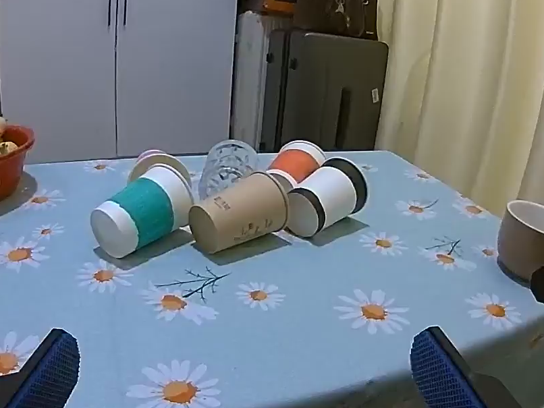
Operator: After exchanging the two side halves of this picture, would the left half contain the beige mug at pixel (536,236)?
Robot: Yes
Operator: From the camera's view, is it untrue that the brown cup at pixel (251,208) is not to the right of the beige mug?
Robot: No
